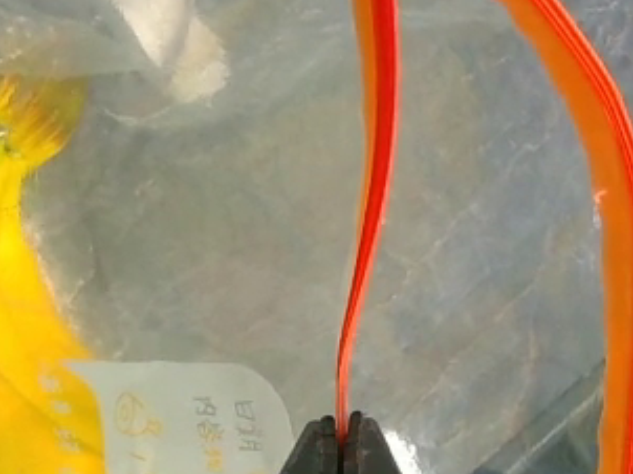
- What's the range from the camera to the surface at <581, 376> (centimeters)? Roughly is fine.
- 56 centimeters.
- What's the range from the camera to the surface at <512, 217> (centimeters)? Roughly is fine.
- 50 centimeters.
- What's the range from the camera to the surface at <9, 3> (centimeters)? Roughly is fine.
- 32 centimeters.
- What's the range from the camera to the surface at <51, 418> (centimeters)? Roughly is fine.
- 24 centimeters.
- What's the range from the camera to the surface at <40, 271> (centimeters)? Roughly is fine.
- 34 centimeters.
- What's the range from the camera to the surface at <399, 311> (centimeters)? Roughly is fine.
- 46 centimeters.
